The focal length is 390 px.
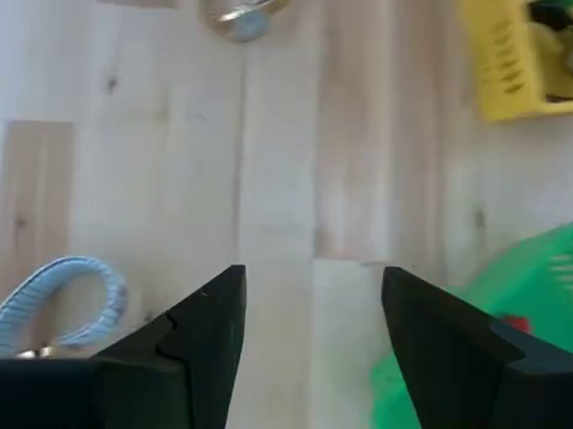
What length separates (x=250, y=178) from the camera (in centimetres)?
22.5

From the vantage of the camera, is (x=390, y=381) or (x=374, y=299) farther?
(x=374, y=299)

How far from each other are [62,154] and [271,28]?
0.144m

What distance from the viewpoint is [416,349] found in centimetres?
8.5

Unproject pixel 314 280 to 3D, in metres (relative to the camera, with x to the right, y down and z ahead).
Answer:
(0.016, 0.038, 0.222)

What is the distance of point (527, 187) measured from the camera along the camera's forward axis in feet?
0.797

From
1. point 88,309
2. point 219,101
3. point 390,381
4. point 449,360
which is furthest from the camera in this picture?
point 219,101

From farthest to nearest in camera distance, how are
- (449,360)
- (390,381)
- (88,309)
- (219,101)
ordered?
(219,101)
(88,309)
(390,381)
(449,360)

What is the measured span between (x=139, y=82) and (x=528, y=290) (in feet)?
0.861

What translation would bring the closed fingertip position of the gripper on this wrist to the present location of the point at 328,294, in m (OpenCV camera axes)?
(0.016, 0.027, 0.113)

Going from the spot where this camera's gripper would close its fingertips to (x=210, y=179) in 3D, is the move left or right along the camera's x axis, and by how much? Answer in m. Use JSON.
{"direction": "left", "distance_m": 0.052}

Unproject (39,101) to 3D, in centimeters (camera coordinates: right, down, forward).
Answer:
(-14.1, -6.4, 21.7)

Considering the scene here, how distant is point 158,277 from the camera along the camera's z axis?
0.700 feet

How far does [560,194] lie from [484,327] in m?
0.225

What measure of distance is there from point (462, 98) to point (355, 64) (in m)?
0.071

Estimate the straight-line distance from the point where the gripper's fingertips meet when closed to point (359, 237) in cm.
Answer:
12.4

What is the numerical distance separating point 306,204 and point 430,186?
7.7cm

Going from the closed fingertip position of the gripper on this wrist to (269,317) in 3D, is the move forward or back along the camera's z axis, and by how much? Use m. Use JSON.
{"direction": "forward", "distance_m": 0.108}

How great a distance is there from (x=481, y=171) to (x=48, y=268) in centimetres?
25.1

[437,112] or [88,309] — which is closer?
[88,309]

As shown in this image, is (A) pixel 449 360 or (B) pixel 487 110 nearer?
(A) pixel 449 360

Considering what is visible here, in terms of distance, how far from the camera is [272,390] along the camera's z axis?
213 mm

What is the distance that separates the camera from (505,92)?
0.698 ft

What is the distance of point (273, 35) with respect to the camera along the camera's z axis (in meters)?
0.237

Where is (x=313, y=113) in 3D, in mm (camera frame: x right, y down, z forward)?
(16, -60, 234)

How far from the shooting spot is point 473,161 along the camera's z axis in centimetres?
24.1

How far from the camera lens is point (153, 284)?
0.698 ft
